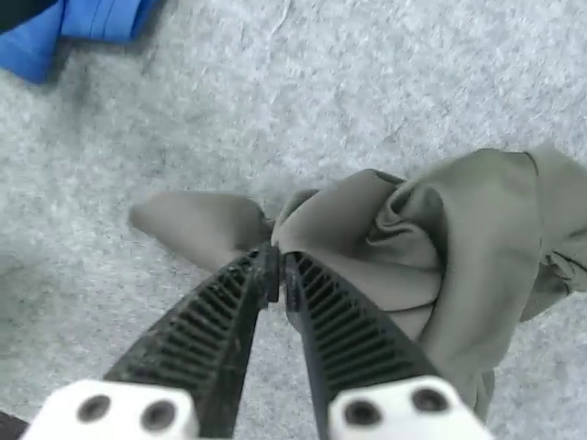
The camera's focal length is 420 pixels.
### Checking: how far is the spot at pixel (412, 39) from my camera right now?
21.3 cm

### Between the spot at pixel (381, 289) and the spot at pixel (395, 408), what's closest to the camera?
the spot at pixel (395, 408)

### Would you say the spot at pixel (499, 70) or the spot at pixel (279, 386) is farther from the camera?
the spot at pixel (279, 386)

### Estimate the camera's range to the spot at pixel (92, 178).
22.9 cm

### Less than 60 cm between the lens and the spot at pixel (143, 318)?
yes

